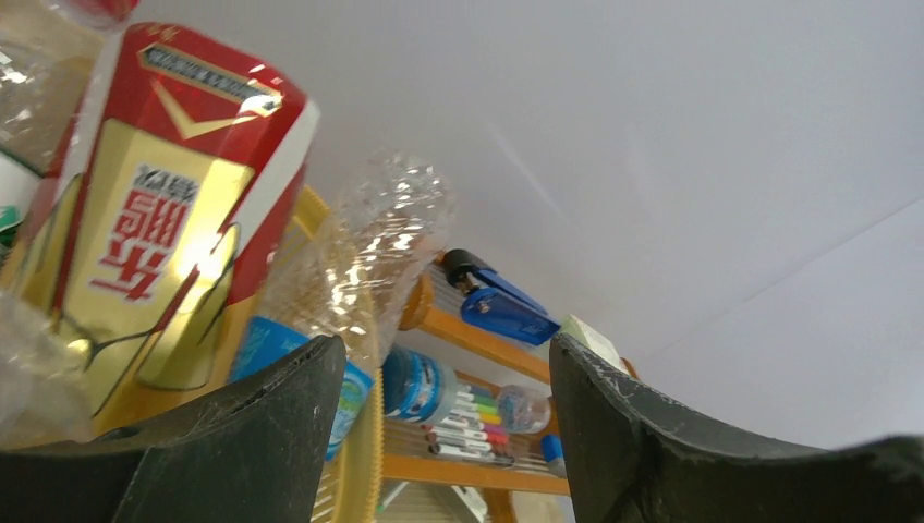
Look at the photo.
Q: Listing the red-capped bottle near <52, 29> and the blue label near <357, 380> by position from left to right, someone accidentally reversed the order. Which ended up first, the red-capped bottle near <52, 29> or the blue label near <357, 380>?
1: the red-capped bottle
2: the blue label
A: 2
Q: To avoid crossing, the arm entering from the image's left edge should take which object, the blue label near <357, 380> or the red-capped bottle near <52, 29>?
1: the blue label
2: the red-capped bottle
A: 2
